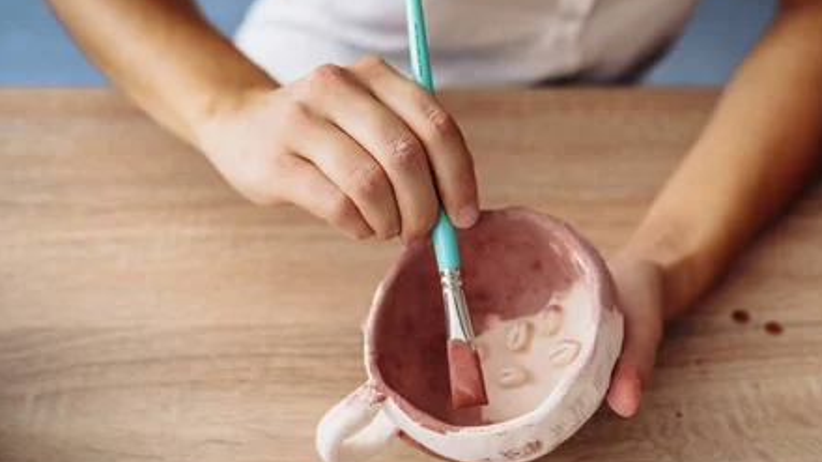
> How wide does the hand have to open to take the mug rim?
9.6 centimetres
> I'd like the distance from the camera to the turquoise brush handle located at x=425, y=79.
63.8 centimetres
> Determine the physical width of the ceramic mug located at x=496, y=298.
13.0 centimetres
> From where this photo was taken, how far away is the mug rim?
60.7 centimetres
> what is distance of the ceramic mug located at x=496, y=298 to the camera
67.9 centimetres
